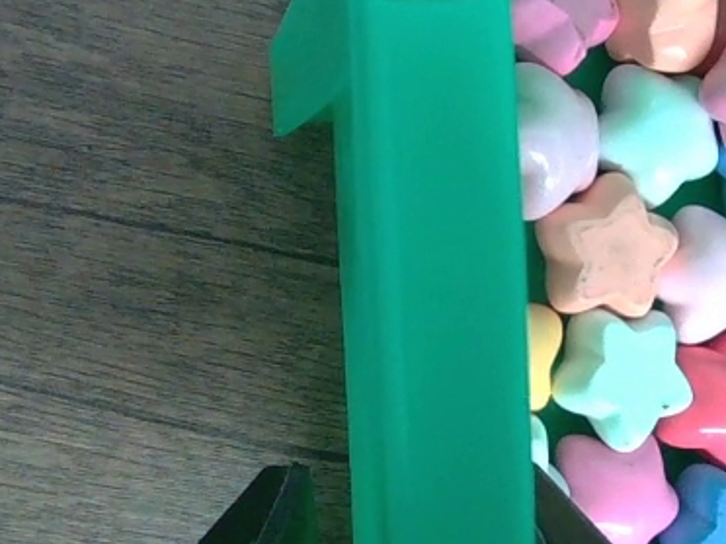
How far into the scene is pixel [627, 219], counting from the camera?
Somewhere near 11.8 centimeters.

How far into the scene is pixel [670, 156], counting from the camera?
Somewhere near 12.1 centimeters.

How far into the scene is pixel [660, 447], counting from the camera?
Somewhere near 13.4 centimeters.

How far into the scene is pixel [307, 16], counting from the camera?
Somewhere near 8.6 centimeters.

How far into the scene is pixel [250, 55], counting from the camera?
Somewhere near 12.2 centimeters.

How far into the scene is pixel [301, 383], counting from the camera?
Somewhere near 12.9 centimeters.

